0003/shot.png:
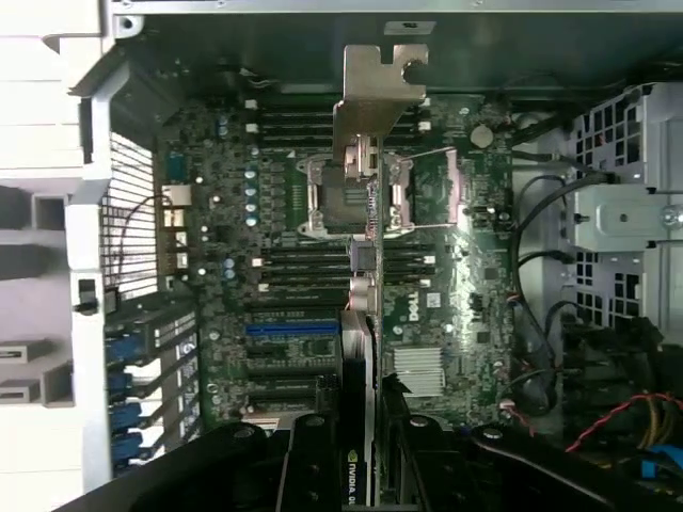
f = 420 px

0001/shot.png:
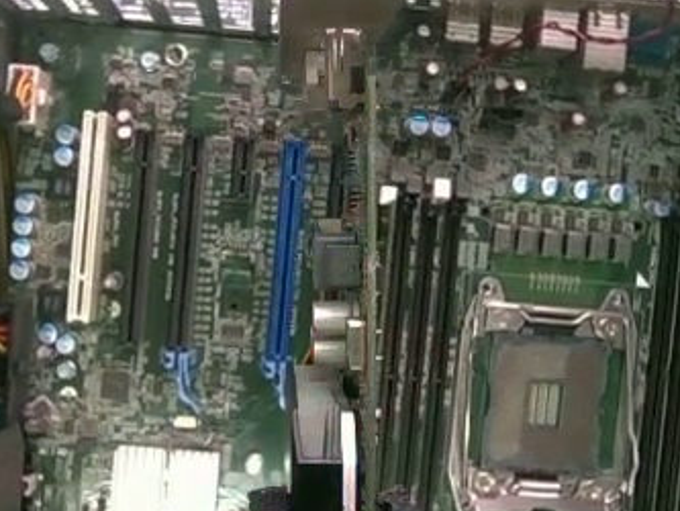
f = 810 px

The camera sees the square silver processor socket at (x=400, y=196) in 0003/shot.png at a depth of 14.4 in.
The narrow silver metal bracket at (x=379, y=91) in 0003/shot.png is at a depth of 4.7 in.
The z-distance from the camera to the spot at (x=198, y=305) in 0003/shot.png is 14.7 in.
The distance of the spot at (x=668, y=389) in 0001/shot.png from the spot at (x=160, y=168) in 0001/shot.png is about 9.3 in.
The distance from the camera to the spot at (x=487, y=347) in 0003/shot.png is 15.0 in.
